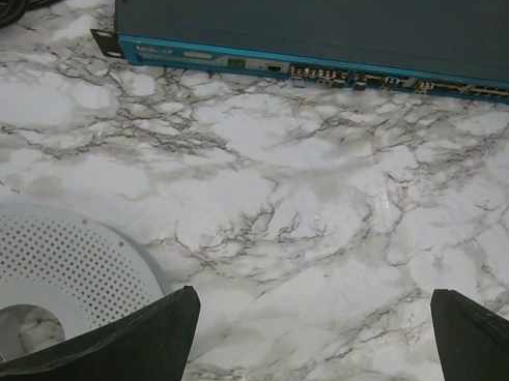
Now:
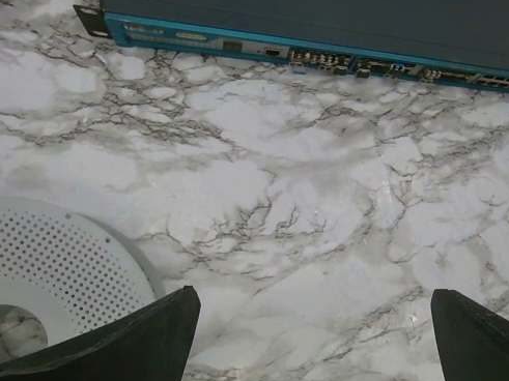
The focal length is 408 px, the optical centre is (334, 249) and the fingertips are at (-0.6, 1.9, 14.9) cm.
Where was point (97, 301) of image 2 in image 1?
[111, 301]
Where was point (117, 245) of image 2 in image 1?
[130, 249]
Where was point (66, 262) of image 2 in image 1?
[83, 264]
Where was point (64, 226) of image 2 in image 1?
[81, 231]
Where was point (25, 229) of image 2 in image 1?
[45, 234]
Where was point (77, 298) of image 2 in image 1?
[92, 298]
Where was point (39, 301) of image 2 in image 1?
[58, 301]
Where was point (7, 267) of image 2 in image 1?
[29, 269]
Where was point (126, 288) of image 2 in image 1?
[138, 288]
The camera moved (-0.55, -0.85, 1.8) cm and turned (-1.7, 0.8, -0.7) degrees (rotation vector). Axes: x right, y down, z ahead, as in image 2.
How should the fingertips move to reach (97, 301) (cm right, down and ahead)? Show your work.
Same point in image 1: (111, 301)
Lens distortion: small
Without the rotation = (111, 301) rotated by (1.7, -0.8, 0.7) degrees = (104, 286)
Disparity in y = 286 - 301 = -15 px
Pixels from centre = 286 - 249 = 37 px
Depth = (focal length * move down - pixels from centre * move ahead) / disparity = (408 * (-0.85) - 37 * 1.8) / (-15) = (-346.8 - 66.6) / (-15) = -413.4 / (-15) = 27.6 cm
Right of the camera ≈ -16.3 cm
Down from the camera ≈ 3.6 cm
From the fingertips = (right, down, depth) - fingertips = (-16.3, 3.6, 27.6) - (-0.6, 1.9, 14.9) = (-15.7, 1.7, 12.7) cm
If I closed now, would that point be between the fingertips? no
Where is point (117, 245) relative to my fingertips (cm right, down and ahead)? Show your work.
Same point in image 1: (130, 249)
Lens distortion: small
Without the rotation = (130, 249) rotated by (1.7, -0.8, 0.7) degrees = (123, 234)
Disparity in y = 234 - 245 = -11 px
Pixels from centre = 234 - 249 = -15 px
Depth = (focal length * move down - pixels from centre * move ahead) / disparity = (408 * (-0.85) - (-15) * 1.8) / (-11) = (-346.8 - (-27)) / (-11) = -319.8 / (-11) = 29.1 cm
Right of the camera = (x - centre x) * depth / focal length = (117 - 334) * 29.1 / 408 = -15.5 cm
Down from the camera = (y - centre y) * depth / focal length = (245 - 249) * 29.1 / 408 = -0.3 cm
From the fingertips = (right, down, depth) - fingertips = (-15.5, -0.3, 29.1) - (-0.6, 1.9, 14.9) = (-14.9, -2.2, 14.2) cm
If I closed now, would that point be between the fingertips? no
